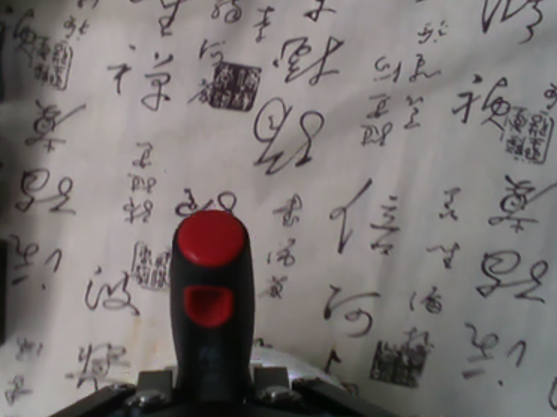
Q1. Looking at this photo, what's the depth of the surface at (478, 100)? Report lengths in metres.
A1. 0.423 m

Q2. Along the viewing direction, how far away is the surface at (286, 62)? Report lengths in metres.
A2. 0.423 m

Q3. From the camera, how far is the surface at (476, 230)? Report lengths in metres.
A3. 0.434 m

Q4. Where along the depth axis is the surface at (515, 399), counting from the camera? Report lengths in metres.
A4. 0.448 m

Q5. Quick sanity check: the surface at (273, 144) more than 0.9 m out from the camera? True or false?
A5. false

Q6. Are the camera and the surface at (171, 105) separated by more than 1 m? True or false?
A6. false

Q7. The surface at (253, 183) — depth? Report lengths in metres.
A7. 0.436 m

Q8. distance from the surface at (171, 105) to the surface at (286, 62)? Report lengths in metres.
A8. 0.079 m

